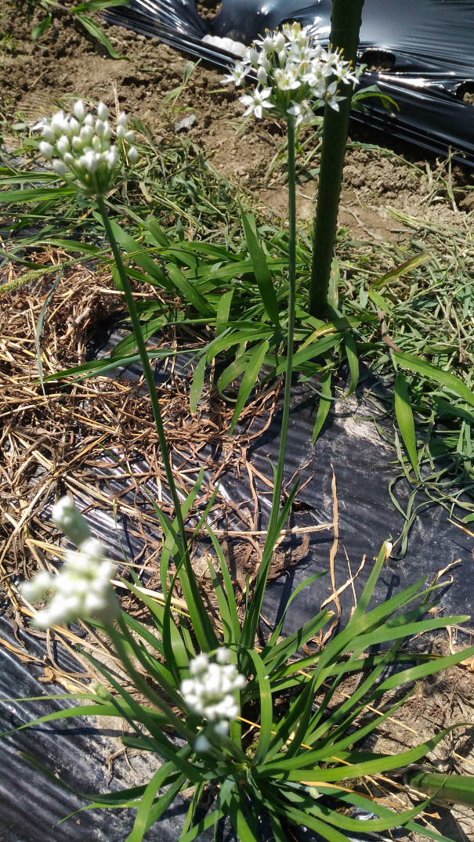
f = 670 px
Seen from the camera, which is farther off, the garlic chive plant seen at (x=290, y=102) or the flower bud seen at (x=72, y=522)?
The garlic chive plant.
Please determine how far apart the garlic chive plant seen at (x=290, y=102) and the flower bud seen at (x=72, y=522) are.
22.9cm.
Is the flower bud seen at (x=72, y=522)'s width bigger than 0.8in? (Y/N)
N.
